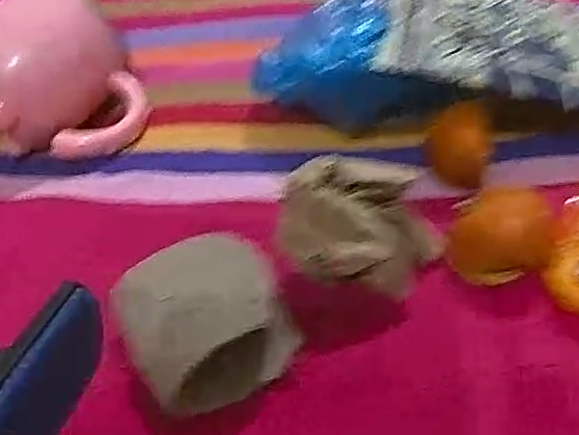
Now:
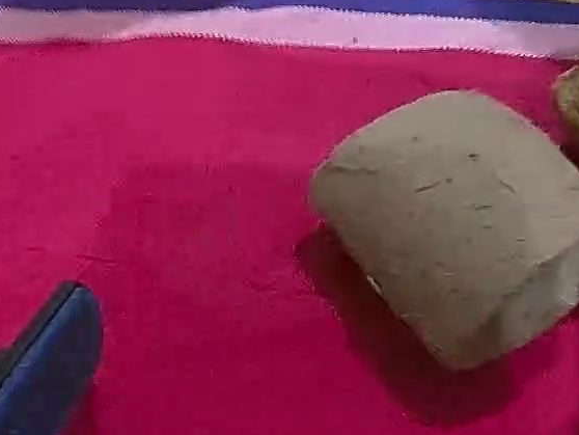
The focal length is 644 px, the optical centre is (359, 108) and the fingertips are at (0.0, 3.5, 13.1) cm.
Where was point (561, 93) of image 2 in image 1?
[276, 233]
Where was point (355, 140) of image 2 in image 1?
[135, 270]
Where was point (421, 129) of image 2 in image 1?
[173, 262]
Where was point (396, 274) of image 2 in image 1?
[142, 356]
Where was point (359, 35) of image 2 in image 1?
[172, 193]
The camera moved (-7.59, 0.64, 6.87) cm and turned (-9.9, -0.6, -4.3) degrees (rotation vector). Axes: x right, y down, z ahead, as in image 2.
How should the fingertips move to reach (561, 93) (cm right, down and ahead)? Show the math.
Match in image 1: (276, 233)
Lens distortion: small
Without the rotation = (276, 233) rotated by (9.9, 0.6, 4.3) degrees = (279, 114)
Disparity in x = 279 − 561 = -282 px
Pixels from centre = 279 − 359 = -80 px
Depth = (focal length × move right − pixels from centre × move ahead) / disparity = (644 × (-7.59) − (-80) × 6.87) / (-282) = (-4887.96 − (-549.6)) / (-282) = -4338.36 / (-282) = 15.4 cm
Right of the camera ≈ 5.0 cm
Down from the camera ≈ -0.4 cm
Offset = (right, down, depth) − fingertips = (5.0, -0.4, 15.4) − (0.0, 3.5, 13.1) = (5.0, -3.9, 2.3) cm
Would closing now pinch that exact spot? no
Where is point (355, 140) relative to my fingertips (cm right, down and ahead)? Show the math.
Match in image 1: (135, 270)
Lens distortion: too large to triangulate
Estimated depth ≈ 14.2 cm
Right of the camera = (x − centre x) × depth / focal length = (355 − 359) × 14.2 / 644 = -0.1 cm
Down from the camera = (y − centre y) × depth / focal length = (140 − 108) × 14.2 / 644 = 0.7 cm
Offset = (right, down, depth) − fingertips = (-0.1, 0.7, 14.2) − (0.0, 3.5, 13.1) = (-0.1, -2.8, 1.1) cm
Would closing now pinch that exact spot? no
